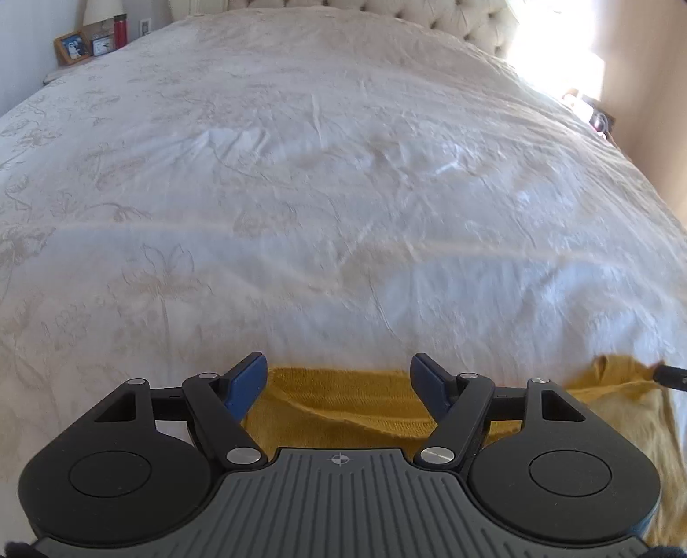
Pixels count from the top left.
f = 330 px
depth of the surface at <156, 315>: 182 millimetres
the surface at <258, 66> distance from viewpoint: 576 millimetres
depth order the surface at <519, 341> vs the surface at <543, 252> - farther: The surface at <543, 252>
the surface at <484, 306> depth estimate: 243 millimetres
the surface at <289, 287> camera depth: 219 millimetres
